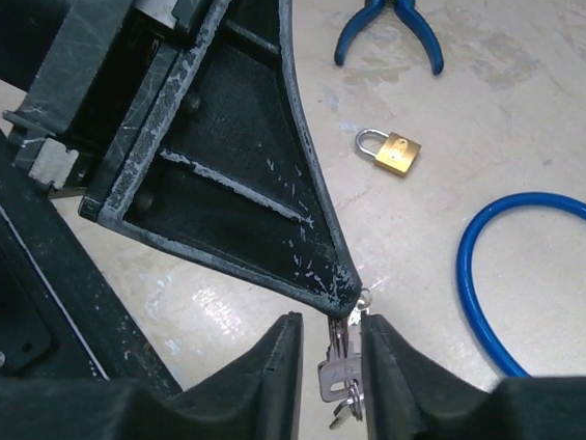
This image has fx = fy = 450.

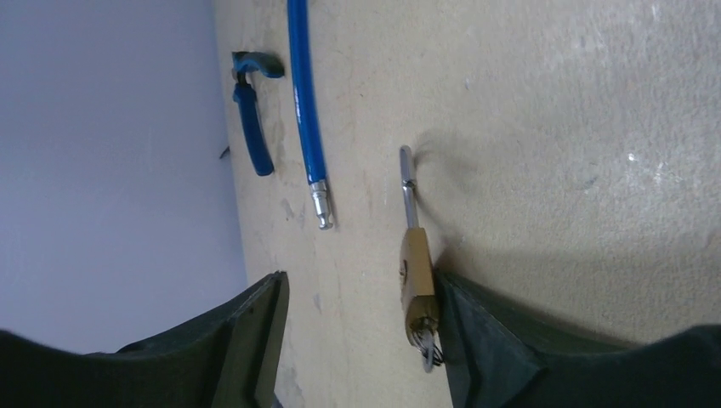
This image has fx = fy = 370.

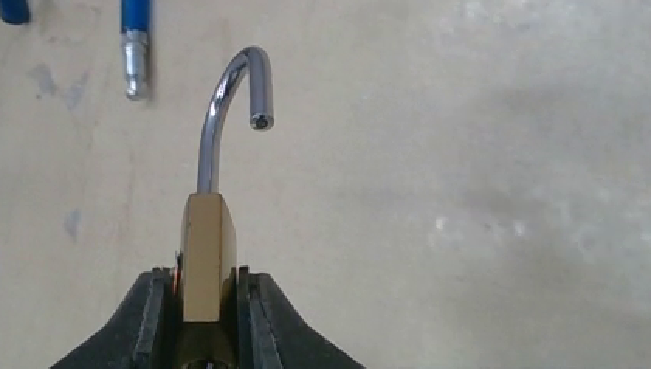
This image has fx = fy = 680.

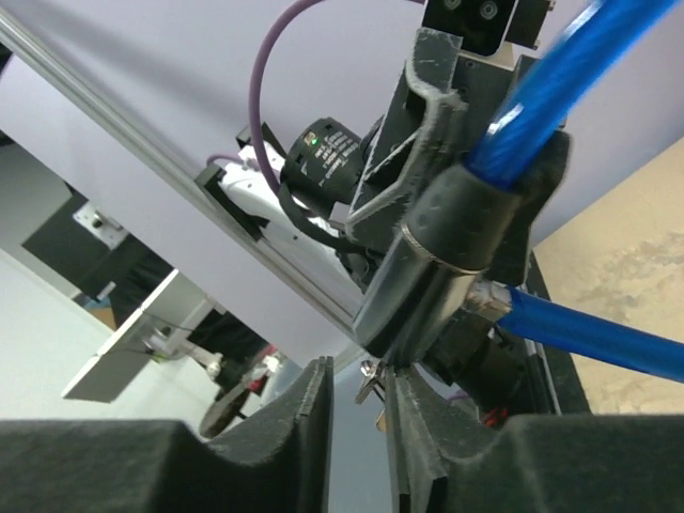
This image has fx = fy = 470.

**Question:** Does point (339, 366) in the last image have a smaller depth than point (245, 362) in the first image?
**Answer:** no

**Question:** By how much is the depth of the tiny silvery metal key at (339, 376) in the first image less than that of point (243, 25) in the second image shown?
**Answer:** 0.253 meters

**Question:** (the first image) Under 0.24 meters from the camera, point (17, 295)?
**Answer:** no

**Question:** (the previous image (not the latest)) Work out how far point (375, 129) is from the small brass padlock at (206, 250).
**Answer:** about 0.098 meters

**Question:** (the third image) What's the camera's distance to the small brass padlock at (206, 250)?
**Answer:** about 0.131 meters

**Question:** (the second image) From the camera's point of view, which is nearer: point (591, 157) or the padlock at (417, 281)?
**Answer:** point (591, 157)

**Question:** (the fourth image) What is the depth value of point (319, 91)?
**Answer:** about 0.677 meters

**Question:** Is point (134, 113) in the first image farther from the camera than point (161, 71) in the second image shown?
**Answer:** no

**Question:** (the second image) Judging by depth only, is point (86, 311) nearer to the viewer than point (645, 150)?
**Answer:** no

